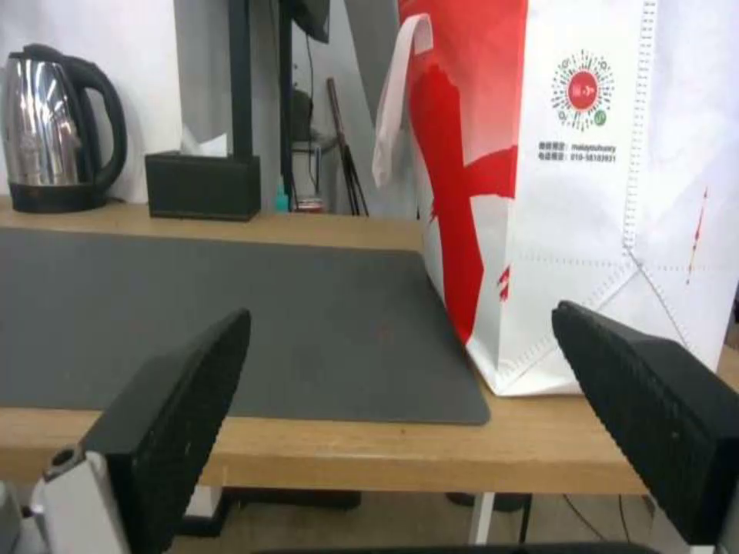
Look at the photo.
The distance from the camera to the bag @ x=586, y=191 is 0.28 m.
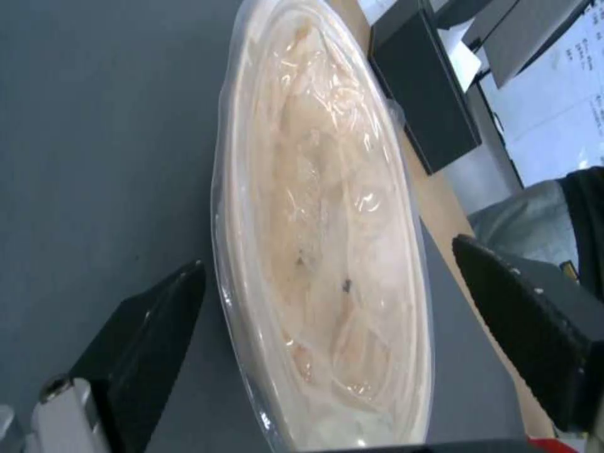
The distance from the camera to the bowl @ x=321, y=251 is 0.18 m.
